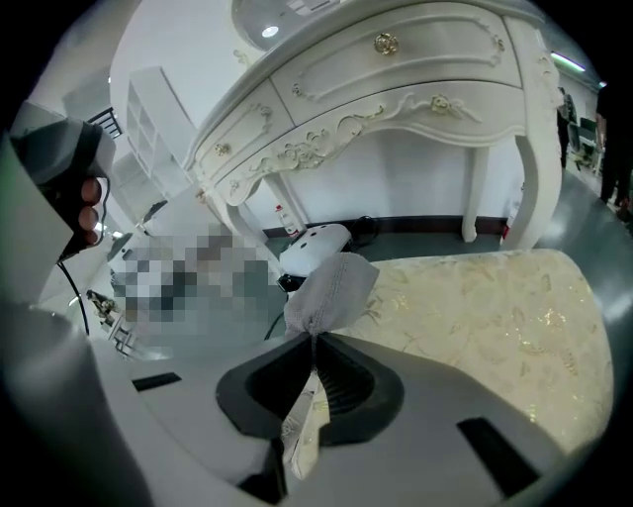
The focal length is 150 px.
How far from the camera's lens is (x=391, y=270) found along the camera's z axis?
0.15 m

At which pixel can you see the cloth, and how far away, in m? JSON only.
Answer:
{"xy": [331, 293], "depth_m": 0.118}

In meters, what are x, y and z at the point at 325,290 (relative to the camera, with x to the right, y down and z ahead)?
(0.006, 0.028, 0.118)

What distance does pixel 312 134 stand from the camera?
0.772 ft

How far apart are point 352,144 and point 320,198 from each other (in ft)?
1.16

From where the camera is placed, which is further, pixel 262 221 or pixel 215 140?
pixel 262 221

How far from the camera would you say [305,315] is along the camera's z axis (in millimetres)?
113

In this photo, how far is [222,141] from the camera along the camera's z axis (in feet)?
0.96

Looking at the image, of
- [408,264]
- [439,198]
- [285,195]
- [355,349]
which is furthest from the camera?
[285,195]

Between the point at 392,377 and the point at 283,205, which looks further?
the point at 283,205

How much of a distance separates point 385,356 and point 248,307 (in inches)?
37.38

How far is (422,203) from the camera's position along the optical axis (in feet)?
1.97

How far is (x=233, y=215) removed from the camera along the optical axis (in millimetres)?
564

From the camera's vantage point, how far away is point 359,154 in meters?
0.58

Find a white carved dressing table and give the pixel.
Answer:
(397, 88)

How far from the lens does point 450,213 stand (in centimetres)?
55.8

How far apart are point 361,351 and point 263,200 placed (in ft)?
3.83

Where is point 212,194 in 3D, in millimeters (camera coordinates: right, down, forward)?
(-409, -234, 482)

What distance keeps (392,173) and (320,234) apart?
0.42m
